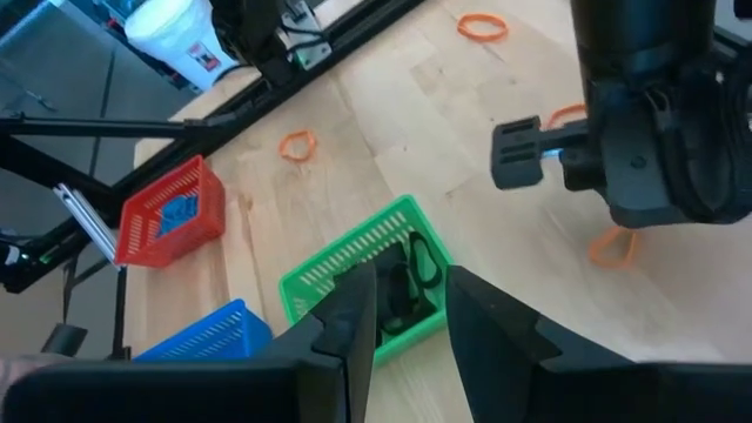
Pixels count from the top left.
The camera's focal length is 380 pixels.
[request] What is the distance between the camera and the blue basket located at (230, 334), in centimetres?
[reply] Around 40.6 cm.
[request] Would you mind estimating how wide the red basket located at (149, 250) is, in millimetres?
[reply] Close to 163 mm.
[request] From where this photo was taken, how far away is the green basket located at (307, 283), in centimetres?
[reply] Around 37.2 cm.
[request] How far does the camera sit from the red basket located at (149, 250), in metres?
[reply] 0.494 m from the camera.
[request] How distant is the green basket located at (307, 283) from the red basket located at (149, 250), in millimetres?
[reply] Roughly 260 mm.
